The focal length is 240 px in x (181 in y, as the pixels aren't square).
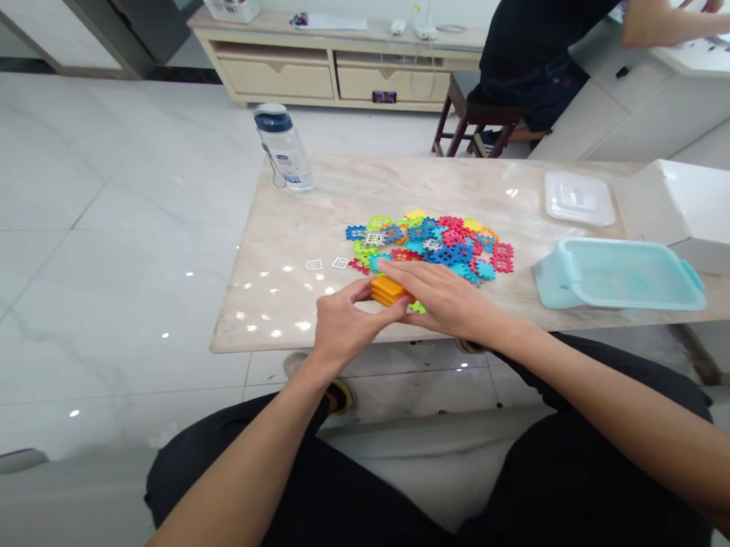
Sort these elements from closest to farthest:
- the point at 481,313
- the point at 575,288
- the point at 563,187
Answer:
the point at 481,313
the point at 575,288
the point at 563,187

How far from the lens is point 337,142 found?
4.814 ft

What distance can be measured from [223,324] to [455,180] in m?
0.73

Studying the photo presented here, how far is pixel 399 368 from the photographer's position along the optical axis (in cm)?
159.1

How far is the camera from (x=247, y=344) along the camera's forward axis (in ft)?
1.54

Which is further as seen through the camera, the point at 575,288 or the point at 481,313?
the point at 575,288

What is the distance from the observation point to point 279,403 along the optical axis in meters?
0.27

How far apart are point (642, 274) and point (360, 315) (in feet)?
1.95

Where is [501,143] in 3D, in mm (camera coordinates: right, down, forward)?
(640, -809, 1030)

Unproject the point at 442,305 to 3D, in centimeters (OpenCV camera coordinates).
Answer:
(8.5, 4.6, 25.1)

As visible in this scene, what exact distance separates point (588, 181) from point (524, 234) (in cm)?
39.6

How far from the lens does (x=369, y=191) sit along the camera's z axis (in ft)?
2.09

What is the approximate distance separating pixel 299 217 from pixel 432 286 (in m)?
0.46

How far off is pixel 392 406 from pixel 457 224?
2.533 feet

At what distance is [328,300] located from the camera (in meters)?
0.28

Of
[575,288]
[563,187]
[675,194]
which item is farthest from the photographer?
[563,187]

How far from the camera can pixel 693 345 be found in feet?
2.56

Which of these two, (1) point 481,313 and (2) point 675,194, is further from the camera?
(2) point 675,194

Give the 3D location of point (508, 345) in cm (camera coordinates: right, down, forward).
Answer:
(15.2, 10.2, 23.7)

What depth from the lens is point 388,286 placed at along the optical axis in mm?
294

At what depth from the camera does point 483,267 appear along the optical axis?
0.50 metres

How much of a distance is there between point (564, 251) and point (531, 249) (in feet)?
0.49
